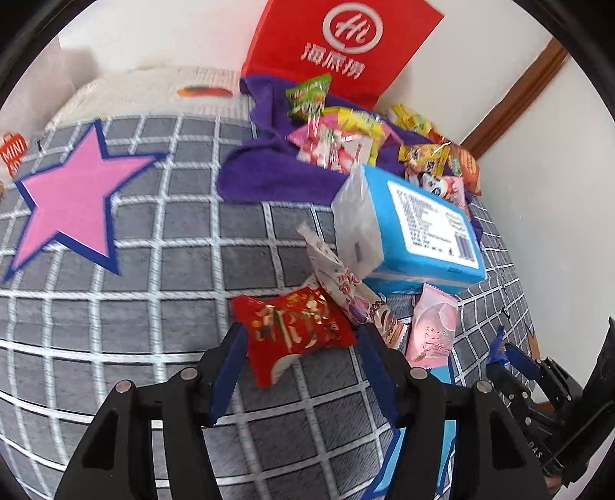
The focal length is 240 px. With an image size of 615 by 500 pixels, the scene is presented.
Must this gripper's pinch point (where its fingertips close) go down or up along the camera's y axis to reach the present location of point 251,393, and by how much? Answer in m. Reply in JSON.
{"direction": "down", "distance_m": 0.039}

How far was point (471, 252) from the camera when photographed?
7.40 inches

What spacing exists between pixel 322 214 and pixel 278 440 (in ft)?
0.593

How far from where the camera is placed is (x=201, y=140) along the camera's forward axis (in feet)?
0.625

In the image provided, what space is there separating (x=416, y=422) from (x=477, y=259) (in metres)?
0.207

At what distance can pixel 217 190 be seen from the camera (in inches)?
6.54

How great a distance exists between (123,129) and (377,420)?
0.349 meters

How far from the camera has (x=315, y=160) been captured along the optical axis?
0.203 metres

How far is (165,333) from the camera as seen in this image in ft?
0.385

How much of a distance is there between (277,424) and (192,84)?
0.410 metres

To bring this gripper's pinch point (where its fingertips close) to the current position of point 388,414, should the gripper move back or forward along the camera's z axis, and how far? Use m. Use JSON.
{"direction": "back", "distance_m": 0.064}

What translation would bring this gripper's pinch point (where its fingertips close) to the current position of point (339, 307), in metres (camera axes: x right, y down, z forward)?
(0.023, -0.009, 0.020)

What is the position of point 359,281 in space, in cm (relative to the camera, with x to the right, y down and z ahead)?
(3.8, 0.9, 15.6)

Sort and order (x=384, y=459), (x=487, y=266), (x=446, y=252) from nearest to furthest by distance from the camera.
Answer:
1. (x=384, y=459)
2. (x=446, y=252)
3. (x=487, y=266)

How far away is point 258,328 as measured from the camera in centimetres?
12.6

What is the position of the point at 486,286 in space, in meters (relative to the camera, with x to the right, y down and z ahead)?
(0.286, 0.030, 0.287)

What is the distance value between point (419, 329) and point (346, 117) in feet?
0.693

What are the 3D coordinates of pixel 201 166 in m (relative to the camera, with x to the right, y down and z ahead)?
(-0.089, -0.088, 0.179)

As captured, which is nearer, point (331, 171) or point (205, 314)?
point (205, 314)

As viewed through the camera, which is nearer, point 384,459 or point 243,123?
point 384,459

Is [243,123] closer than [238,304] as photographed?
No

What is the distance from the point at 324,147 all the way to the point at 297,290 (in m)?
0.140

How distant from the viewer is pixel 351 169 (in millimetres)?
218

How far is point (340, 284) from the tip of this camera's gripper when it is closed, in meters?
0.039

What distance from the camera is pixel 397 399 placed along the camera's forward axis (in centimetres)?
6.6

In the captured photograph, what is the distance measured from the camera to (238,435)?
10.6 centimetres

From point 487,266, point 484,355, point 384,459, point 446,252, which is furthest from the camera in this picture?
point 487,266
